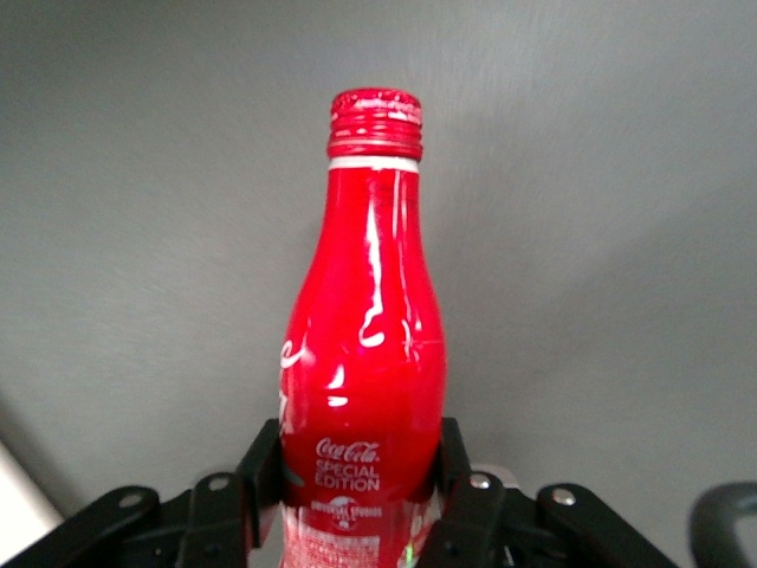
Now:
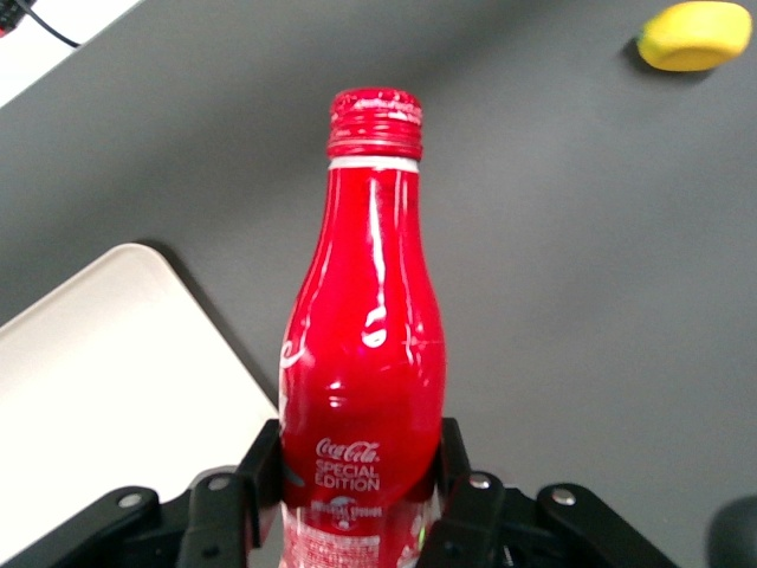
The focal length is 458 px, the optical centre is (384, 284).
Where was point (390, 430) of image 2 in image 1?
moved
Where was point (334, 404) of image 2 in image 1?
moved
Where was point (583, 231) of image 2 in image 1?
[664, 151]
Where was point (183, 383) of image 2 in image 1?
out of view
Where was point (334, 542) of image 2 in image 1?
moved
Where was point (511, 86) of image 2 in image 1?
out of view
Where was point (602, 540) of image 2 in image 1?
on the gripper
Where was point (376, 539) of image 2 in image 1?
moved
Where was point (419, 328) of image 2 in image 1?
moved
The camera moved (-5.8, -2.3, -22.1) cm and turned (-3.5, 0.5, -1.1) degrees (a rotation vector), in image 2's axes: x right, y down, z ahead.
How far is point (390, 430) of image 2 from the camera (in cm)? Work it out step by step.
Same point in image 1: it moved, so can't triangulate
Depth ≈ 11.7 cm
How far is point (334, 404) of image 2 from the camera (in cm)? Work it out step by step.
Same point in image 1: it moved, so can't triangulate
Depth ≈ 11.6 cm
